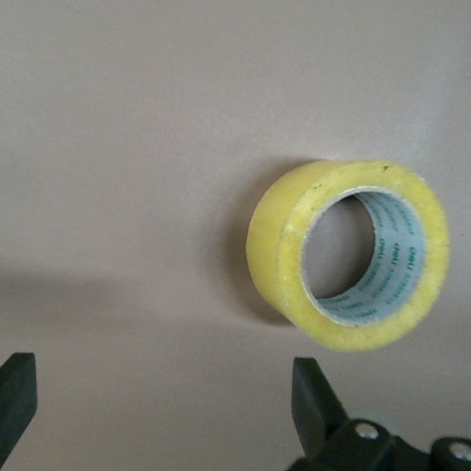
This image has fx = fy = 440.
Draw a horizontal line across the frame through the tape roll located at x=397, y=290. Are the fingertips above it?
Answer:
No.
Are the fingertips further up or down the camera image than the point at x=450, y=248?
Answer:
Down.
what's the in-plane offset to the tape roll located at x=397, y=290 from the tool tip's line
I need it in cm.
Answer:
13.0 cm to the right and 1.1 cm up.
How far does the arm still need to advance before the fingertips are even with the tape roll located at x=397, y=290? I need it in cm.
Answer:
About 9.0 cm.
